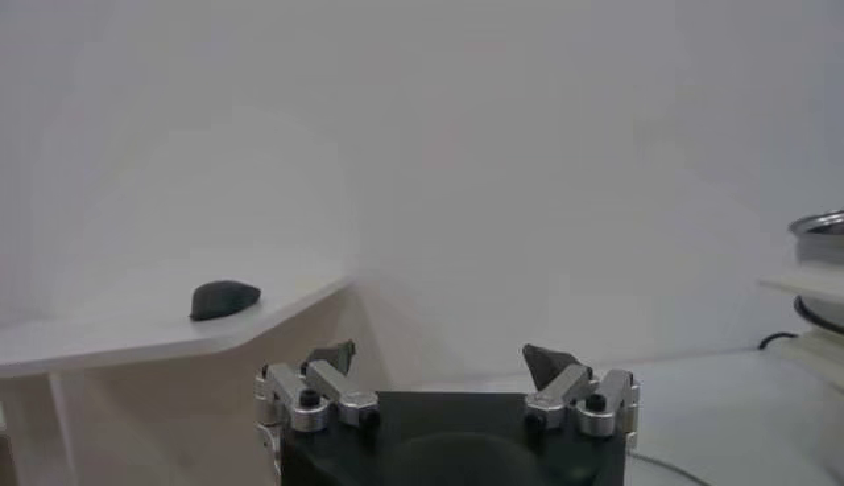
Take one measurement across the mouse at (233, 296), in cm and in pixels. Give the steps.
Actual size ≈ 8.2 cm
Edges: (192, 304), (259, 292)
Apparent size = √((259 - 192)² + (304 - 292)²) = 68 px
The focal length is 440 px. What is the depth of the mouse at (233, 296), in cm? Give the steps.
Depth = focal length · actual size / apparent size = 440 · 8.2 / 68 = 53.1 cm
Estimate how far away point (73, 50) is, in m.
0.730
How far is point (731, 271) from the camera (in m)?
0.649
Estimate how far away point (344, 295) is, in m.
0.739
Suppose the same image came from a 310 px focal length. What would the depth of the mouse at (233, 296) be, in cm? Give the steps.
Depth = focal length · actual size / apparent size = 310 · 8.2 / 68 = 37.4 cm
